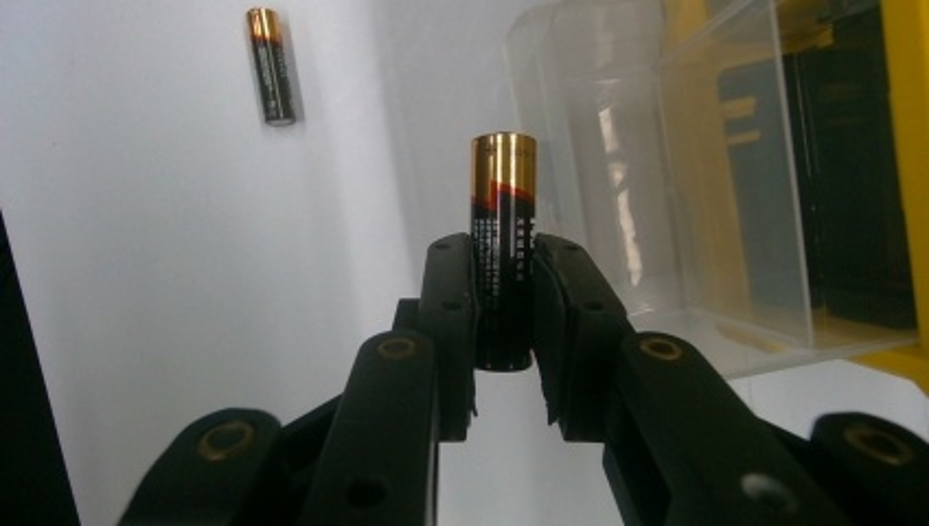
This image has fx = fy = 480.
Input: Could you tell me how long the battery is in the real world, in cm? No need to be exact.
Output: 5
